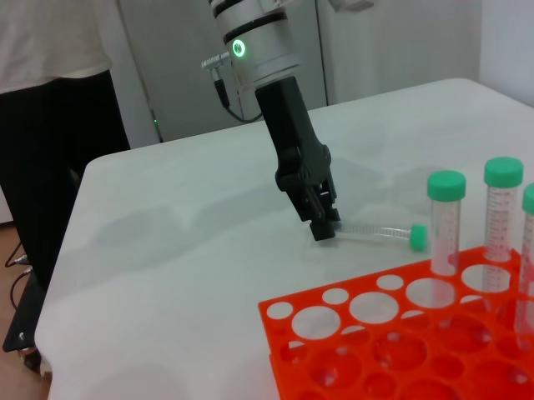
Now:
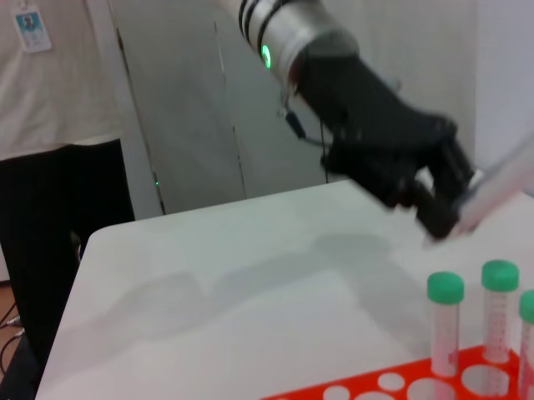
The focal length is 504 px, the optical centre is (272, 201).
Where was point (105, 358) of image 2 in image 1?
[106, 279]
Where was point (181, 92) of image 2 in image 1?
[172, 21]
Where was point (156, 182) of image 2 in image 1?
[154, 119]
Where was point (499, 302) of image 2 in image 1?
[502, 200]
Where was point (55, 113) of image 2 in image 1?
[41, 44]
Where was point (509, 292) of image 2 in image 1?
[512, 188]
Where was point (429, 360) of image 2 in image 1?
[428, 261]
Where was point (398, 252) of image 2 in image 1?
[398, 169]
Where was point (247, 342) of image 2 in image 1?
[247, 259]
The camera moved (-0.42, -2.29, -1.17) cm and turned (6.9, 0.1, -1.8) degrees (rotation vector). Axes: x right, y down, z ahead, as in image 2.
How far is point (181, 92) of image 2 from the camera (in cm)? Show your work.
Same point in image 1: (172, 21)
Lens distortion: small
Corrected for the turn = (172, 21) rotated by (-6.9, -0.1, 1.8) degrees = (179, 84)
Shift in y = 84 - 92 = -8 px, too small to triangulate
Depth by eye ≈ 201.4 cm
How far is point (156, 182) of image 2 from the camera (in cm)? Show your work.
Same point in image 1: (154, 119)
Lens distortion: small
Corrected for the turn = (154, 119) rotated by (-6.9, -0.1, 1.8) degrees = (156, 177)
Shift in y = 177 - 182 = -5 px, too small to triangulate
Depth by eye ≈ 214.1 cm
